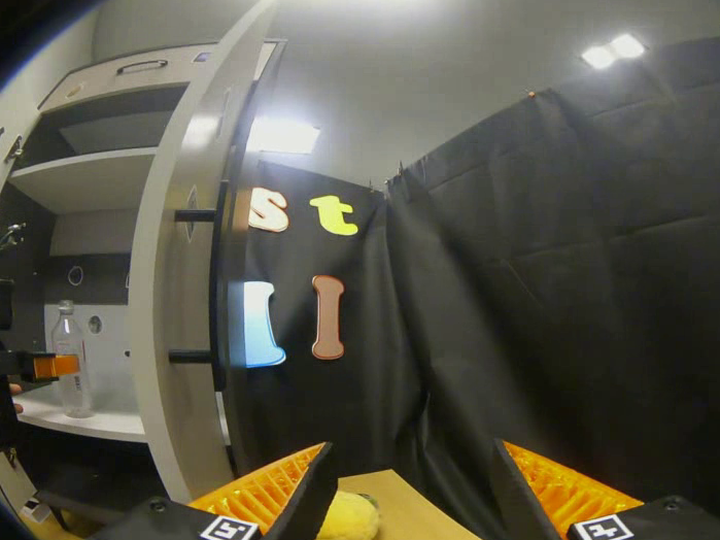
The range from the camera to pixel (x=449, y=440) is 946 millimeters.
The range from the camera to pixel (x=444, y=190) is 1159 millimeters.
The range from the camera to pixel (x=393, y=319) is 1241 millimeters.
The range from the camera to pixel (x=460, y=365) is 972 millimeters.
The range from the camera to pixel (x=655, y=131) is 477 millimeters.
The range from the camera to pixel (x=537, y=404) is 723 millimeters.
